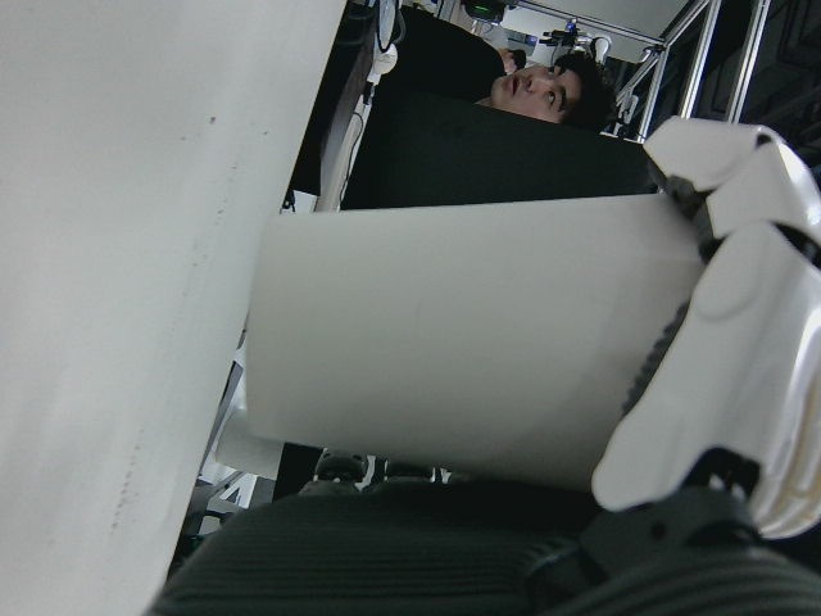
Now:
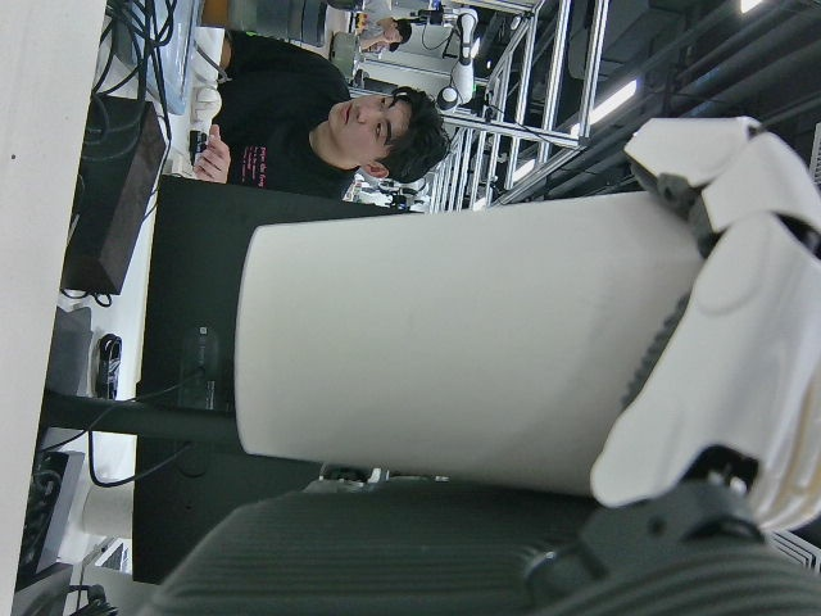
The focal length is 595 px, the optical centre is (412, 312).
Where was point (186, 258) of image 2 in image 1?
[390, 169]
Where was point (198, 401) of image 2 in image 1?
hidden
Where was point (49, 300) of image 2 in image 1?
[290, 158]
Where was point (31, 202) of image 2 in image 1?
[305, 35]
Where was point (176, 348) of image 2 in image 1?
hidden
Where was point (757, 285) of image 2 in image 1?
moved
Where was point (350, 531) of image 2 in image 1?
on the gripper
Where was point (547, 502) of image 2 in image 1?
moved
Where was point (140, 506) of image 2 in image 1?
hidden
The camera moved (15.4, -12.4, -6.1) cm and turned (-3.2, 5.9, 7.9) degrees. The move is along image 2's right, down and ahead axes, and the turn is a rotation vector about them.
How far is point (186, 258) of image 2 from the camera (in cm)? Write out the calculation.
In image 1: (390, 169)
Lens distortion: small
Without the rotation = (390, 169) rotated by (3.2, -5.9, -7.9) degrees = (305, 140)
Shift in x = 305 − 186 = 119 px
Pixels from centre = 305 − 412 = -107 px
Depth = (focal length × move right − pixels from centre × move ahead) ÷ shift = (595 × 15.4 − (-107) × (-6.1)) ÷ 119 = (9163 − 652.7) ÷ 119 = 8510.3 ÷ 119 = 71.5 cm
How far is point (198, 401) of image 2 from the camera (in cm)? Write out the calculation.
In image 1: hidden, so can't triangulate
Depth by eye ≈ 73.9 cm
